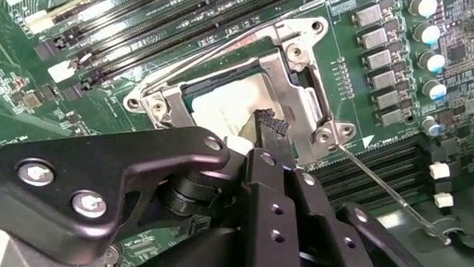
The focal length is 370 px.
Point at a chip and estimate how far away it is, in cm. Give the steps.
Location: (374, 37)
Edge pixels: (361, 43), (386, 34)
Size in pixels = sqrt((386 - 361)^2 + (43 - 34)^2) = 27 px
True size ≈ 1.1 cm
Distance from the camera = focal length * true size / size in pixels = 370 * 1.1 / 27 = 15.1 cm
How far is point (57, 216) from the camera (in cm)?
6.7
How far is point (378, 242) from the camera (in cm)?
11.2
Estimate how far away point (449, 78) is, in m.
0.178
